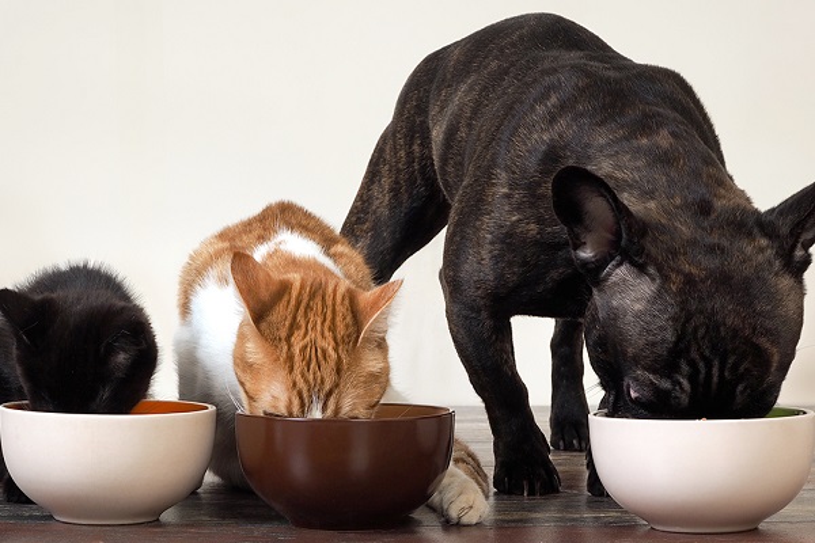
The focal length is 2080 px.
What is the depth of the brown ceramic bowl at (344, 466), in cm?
129.7
